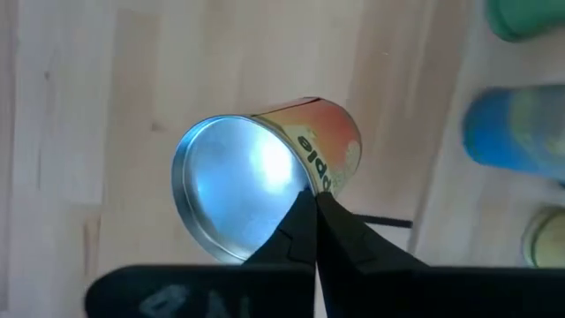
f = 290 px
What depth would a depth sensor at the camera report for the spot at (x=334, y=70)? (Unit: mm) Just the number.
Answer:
362
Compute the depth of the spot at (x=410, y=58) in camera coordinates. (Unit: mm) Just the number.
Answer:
375
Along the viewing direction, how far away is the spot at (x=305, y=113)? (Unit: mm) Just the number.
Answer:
137
